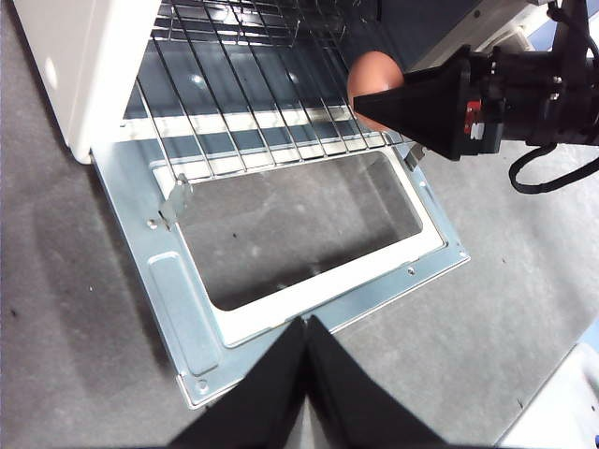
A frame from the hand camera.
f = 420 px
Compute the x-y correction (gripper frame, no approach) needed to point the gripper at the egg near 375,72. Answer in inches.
right 2.0, up 2.6
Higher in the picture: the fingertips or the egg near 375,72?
the egg near 375,72
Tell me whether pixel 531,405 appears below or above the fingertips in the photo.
below
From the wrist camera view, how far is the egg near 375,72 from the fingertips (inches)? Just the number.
9.9
